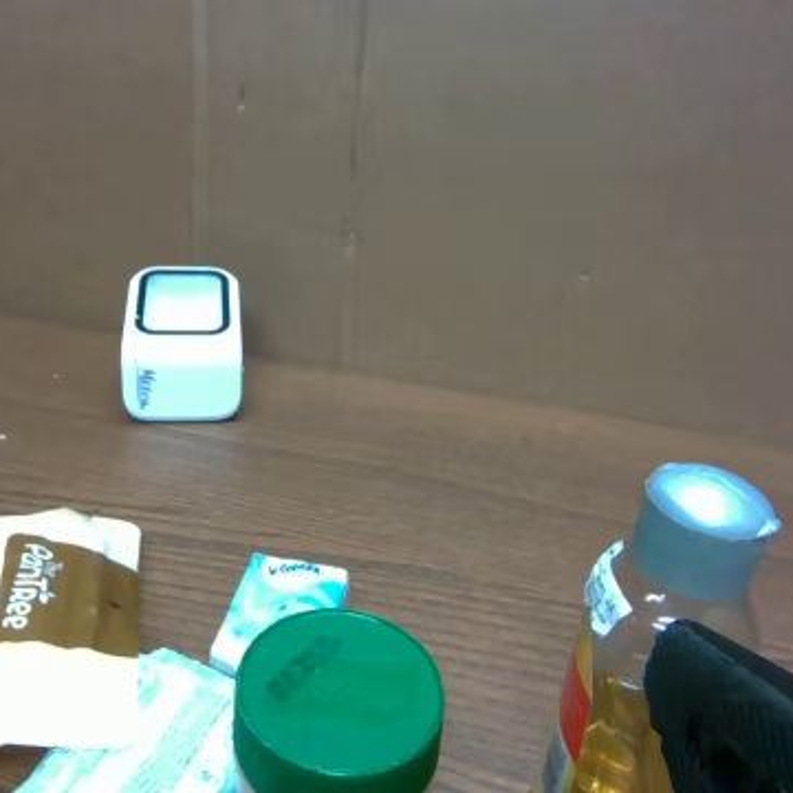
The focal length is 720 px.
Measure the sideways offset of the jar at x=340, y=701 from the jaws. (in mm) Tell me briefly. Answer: Just about 9mm to the right.
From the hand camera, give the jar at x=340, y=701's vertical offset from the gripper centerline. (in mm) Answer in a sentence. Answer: Nudge it 102mm down.
